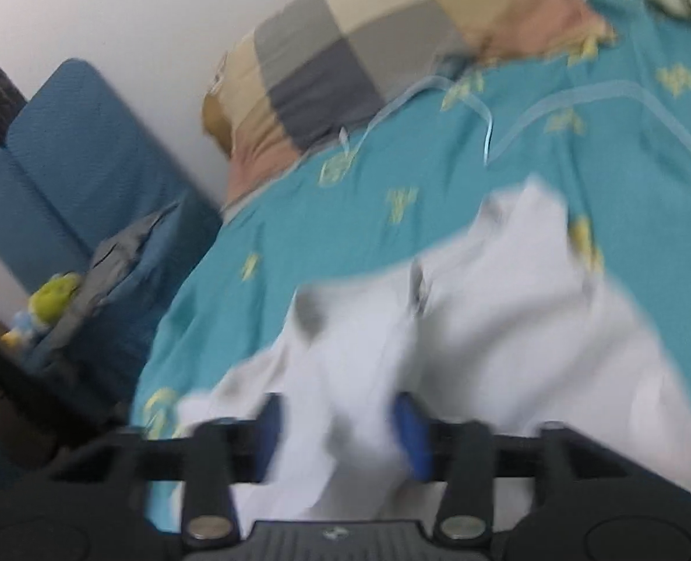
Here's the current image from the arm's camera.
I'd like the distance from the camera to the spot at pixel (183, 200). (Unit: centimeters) 104.0 centimeters
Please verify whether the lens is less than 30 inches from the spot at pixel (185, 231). No
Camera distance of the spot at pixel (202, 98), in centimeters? 99.8 centimeters
